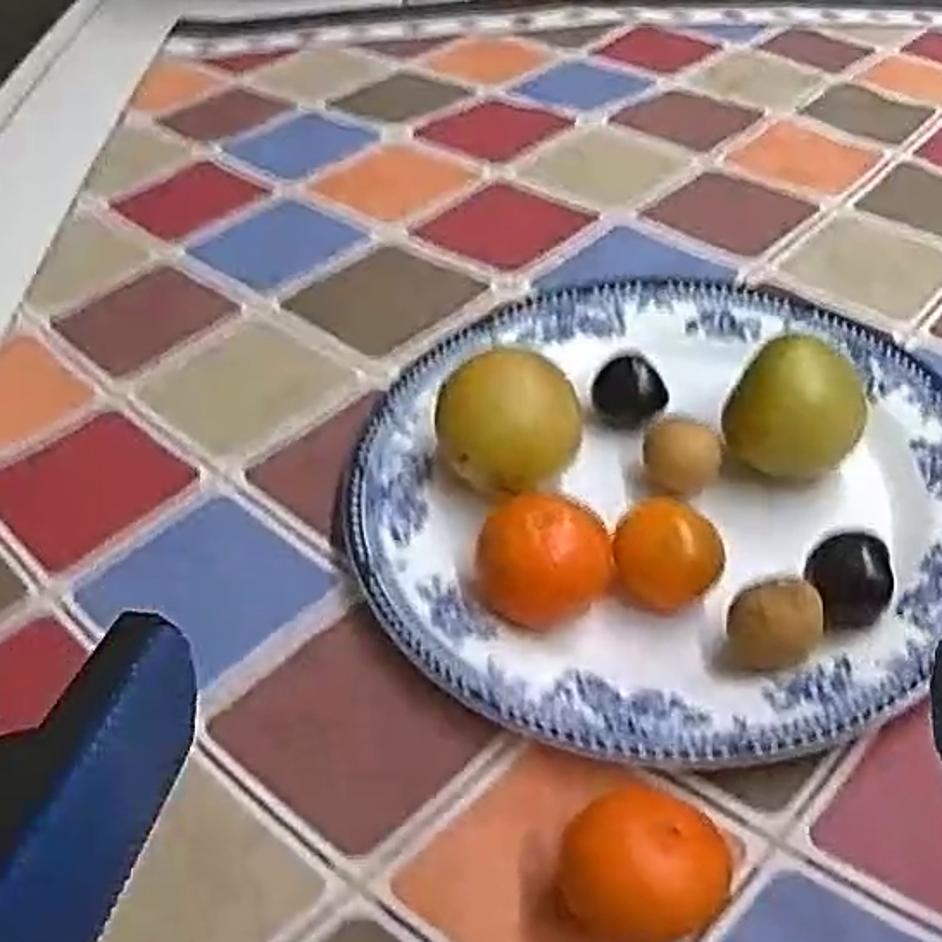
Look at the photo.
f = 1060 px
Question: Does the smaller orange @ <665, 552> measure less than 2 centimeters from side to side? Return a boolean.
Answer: false

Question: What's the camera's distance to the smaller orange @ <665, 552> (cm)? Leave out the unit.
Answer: 30.1

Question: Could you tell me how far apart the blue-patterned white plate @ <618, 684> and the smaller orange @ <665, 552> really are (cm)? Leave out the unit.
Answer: 4.1

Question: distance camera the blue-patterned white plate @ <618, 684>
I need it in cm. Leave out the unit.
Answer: 28.4

